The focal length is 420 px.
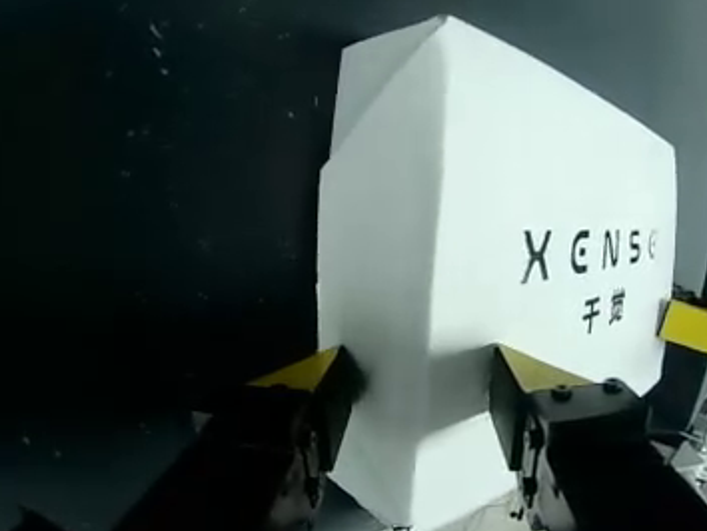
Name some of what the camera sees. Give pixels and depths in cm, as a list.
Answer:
- box [482,170]: 9.8 cm

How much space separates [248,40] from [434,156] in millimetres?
57

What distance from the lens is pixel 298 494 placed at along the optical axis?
0.071 meters

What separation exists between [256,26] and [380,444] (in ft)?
0.389

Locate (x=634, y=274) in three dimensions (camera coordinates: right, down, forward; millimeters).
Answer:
(124, 8, 158)

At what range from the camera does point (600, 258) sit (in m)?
0.137

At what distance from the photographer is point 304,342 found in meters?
0.126

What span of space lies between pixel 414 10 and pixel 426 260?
0.284ft

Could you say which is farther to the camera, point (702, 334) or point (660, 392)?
point (660, 392)

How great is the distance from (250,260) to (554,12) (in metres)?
0.180

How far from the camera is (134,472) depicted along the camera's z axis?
0.102m

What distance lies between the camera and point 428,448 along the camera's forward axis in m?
0.106

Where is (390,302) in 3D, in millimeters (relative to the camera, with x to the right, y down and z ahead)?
(9, 9, 105)

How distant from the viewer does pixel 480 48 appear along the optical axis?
3.60 inches

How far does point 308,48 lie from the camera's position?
4.14 inches

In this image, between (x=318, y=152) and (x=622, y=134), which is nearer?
(x=318, y=152)

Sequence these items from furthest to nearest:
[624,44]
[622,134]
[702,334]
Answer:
[624,44] > [702,334] > [622,134]

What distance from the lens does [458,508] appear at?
118mm
